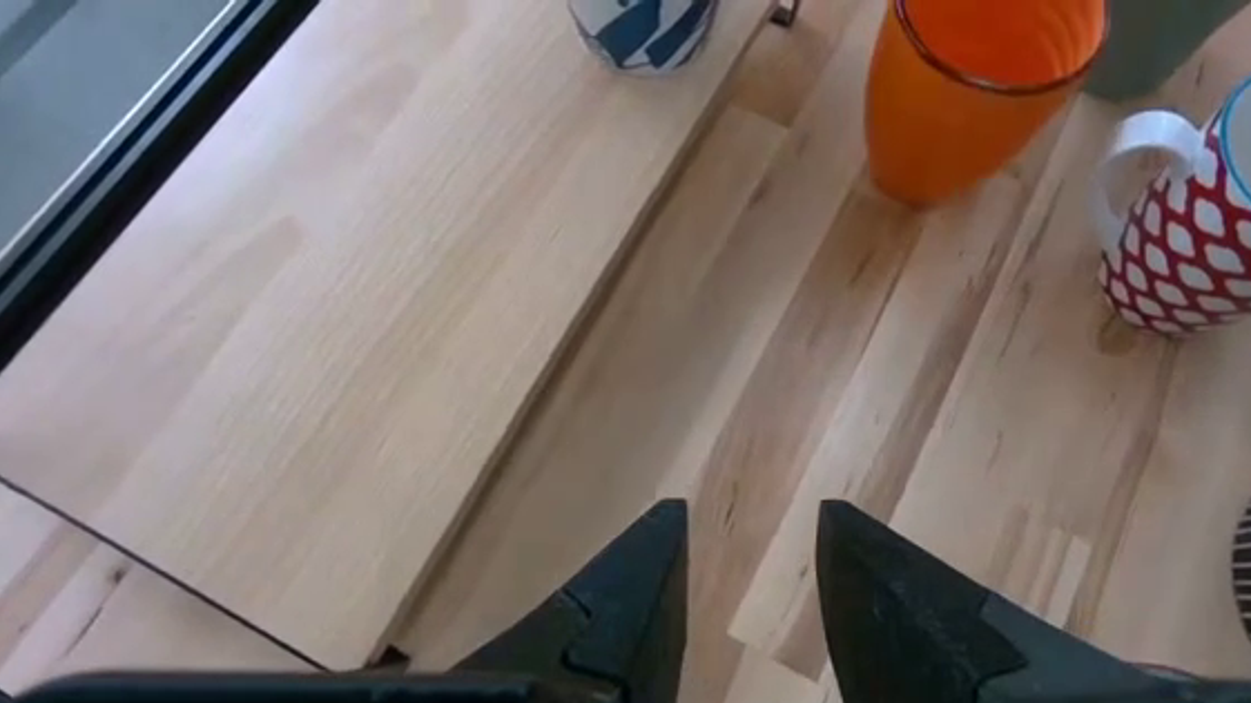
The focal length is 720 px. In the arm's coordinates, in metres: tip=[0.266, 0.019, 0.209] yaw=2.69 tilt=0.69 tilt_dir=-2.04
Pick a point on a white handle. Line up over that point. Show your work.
White handle: at (1153, 130)
Going straight down, the gripper lands at: (713, 620)
Error right in the image ≈ 0.173 m
Error up in the image ≈ 0.180 m
Image right, in the arm's axes = (cos(yaw), sin(yaw)) = (cos(2.69), sin(2.69)) = (-0.900, 0.436)
Image up, in the arm's axes = (-sin(yaw), cos(yaw)) = (-0.436, -0.900)
Move = error right × image right + error up × image up = 0.173 × (-0.900, 0.436) + 0.180 × (-0.436, -0.900) = (-0.234, -0.087) m
Goal = tip + move = (0.266, 0.019) + (-0.234, -0.087) = (0.032, -0.068) m
Length of the move = √((-0.234)² + (-0.087)²) = 0.250 m
Lined up before the move (within 0.02 m)? 0.250 ≥ 0.02, so no
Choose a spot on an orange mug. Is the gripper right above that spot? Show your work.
Orange mug: at (982, 63)
Going straight down, the gripper lands at: (713, 620)
Error right in the image ≈ 0.110 m
Error up in the image ≈ 0.216 m
Image right, in the arm's axes = (cos(yaw), sin(yaw)) = (cos(2.69), sin(2.69)) = (-0.900, 0.436)
Image up, in the arm's axes = (-sin(yaw), cos(yaw)) = (-0.436, -0.900)
Move = error right × image right + error up × image up = 0.110 × (-0.900, 0.436) + 0.216 × (-0.436, -0.900) = (-0.193, -0.146) m
Goal = tip + move = (0.266, 0.019) + (-0.193, -0.146) = (0.073, -0.127) m
Length of the move = √((-0.193)² + (-0.146)²) = 0.242 m
Lined up (within 0.02 m)? 0.242 ≥ 0.02, so no
